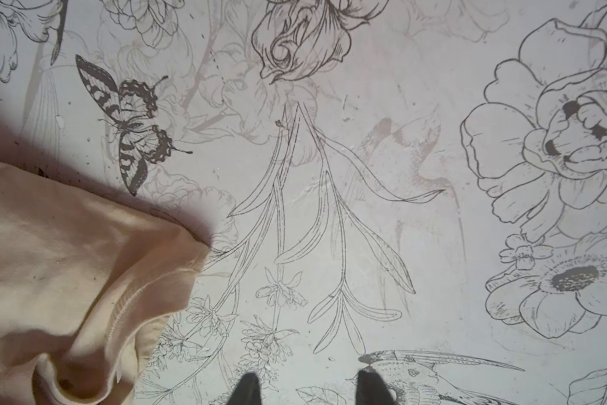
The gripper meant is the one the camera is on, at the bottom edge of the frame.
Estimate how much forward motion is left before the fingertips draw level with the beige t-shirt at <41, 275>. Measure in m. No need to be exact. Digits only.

0.13

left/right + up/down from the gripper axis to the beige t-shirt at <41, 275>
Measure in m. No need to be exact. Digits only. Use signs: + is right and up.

[-0.18, -0.07]

